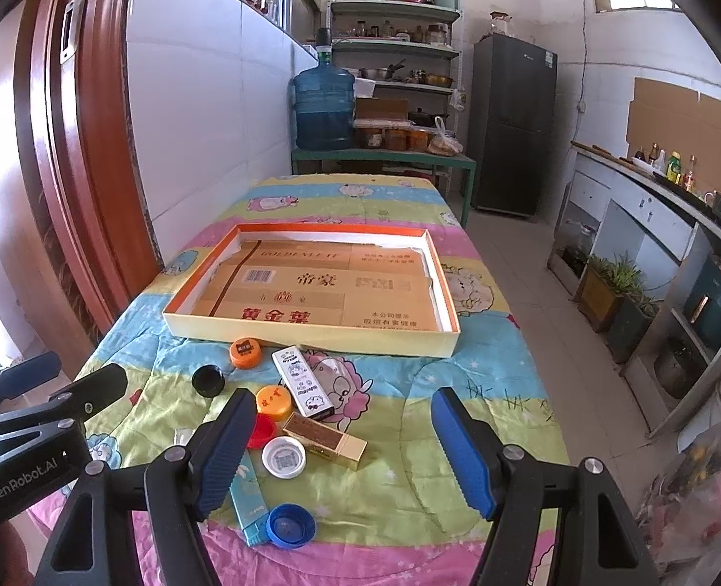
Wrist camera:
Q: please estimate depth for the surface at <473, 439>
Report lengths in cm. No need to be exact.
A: 8
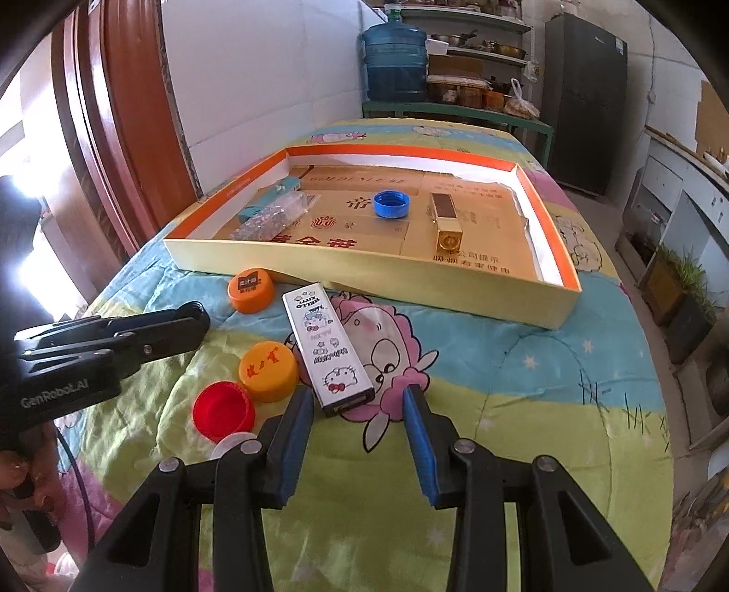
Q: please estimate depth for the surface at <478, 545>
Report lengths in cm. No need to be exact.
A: 4
